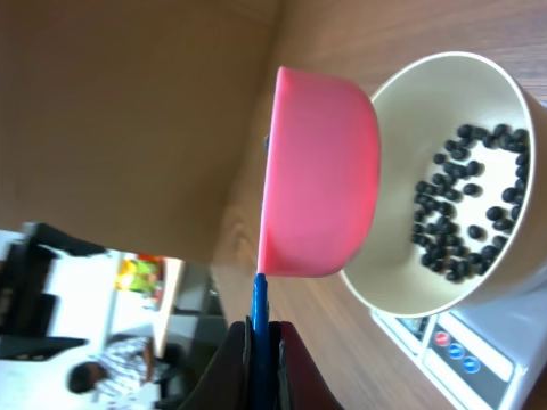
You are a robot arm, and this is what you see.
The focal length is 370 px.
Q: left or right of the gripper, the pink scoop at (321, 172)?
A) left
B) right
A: B
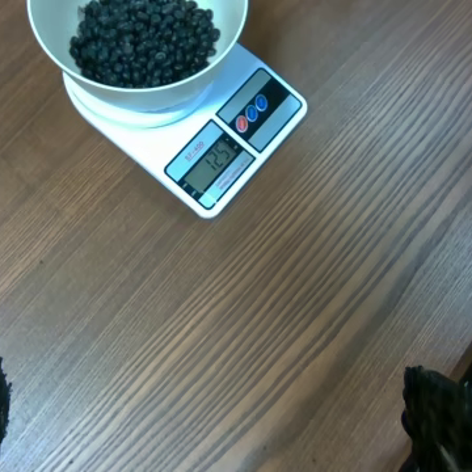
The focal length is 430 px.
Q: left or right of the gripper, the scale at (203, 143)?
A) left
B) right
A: A
